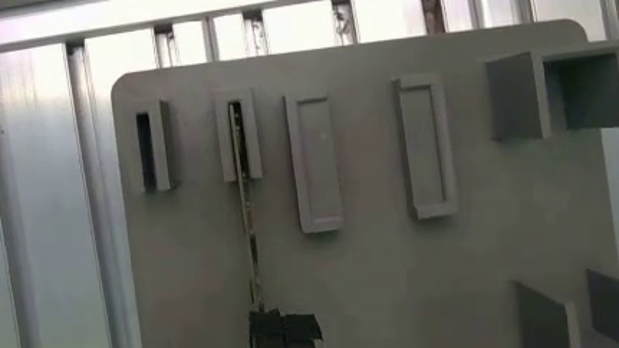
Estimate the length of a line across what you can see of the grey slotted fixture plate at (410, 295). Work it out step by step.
Physical size ≈ 20.5 cm
Opposite edges: (137, 292), (611, 232)
Size in the image = √((611 - 137)² + (292 - 232)²) = 478 px
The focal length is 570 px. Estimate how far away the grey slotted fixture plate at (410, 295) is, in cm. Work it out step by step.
Distance from the camera = focal length × physical size / size in the image = 570 × 20.5 / 478 = 24.4 cm
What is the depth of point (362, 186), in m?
0.242
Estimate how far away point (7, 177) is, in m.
0.252
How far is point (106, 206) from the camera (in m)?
0.250
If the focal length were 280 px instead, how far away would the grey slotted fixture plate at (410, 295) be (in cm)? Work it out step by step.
Distance from the camera = focal length × physical size / size in the image = 280 × 20.5 / 478 = 12.0 cm
